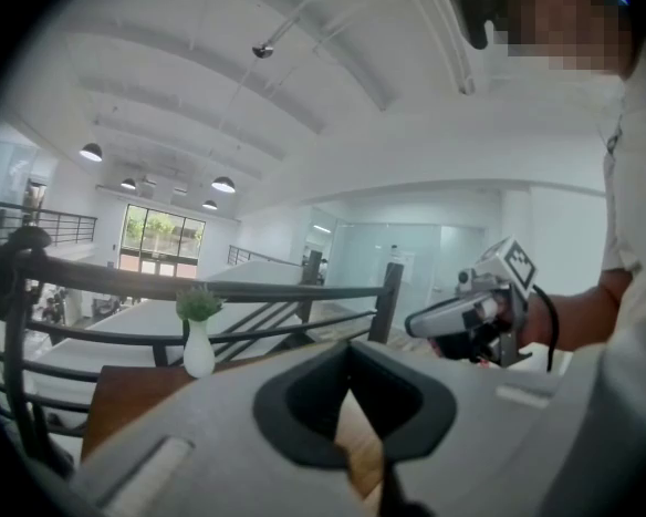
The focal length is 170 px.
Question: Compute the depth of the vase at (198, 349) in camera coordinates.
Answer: 0.43 m

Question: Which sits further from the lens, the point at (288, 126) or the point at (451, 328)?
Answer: The point at (288, 126)

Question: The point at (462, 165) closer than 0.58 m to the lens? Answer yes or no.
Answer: No

